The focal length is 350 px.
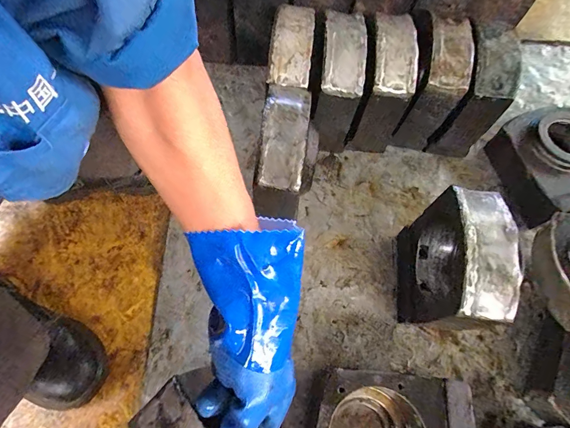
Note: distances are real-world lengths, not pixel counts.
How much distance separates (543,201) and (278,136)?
450 mm

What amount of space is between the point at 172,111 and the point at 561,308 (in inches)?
21.90

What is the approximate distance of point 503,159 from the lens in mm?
639

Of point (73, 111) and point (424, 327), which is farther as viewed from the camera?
point (424, 327)

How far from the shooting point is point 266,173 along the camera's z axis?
0.434 m

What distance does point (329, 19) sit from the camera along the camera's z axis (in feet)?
1.684

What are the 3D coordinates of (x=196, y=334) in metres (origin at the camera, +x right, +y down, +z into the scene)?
(-0.131, 0.179, 0.517)

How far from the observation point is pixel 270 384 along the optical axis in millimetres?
292

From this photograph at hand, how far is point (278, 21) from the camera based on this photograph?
0.501 meters

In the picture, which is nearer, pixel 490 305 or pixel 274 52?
pixel 490 305

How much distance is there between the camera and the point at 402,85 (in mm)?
505

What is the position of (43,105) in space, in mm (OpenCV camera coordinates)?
(-151, -68, 217)

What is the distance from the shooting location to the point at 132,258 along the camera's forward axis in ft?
1.842

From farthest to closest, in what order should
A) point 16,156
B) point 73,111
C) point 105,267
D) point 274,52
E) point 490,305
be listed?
point 105,267, point 274,52, point 490,305, point 73,111, point 16,156

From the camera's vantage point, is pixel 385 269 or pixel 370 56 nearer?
pixel 370 56

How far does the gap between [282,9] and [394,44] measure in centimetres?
17.0

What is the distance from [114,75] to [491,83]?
19.88 inches

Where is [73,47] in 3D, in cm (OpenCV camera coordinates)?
(-13.5, -10.6, 22.2)

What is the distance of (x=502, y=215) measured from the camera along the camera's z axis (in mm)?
432

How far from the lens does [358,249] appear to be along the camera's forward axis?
1.914ft

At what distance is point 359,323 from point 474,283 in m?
0.201

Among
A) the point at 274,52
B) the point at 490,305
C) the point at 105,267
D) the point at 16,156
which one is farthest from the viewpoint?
the point at 105,267

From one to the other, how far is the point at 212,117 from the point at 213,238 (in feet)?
0.335
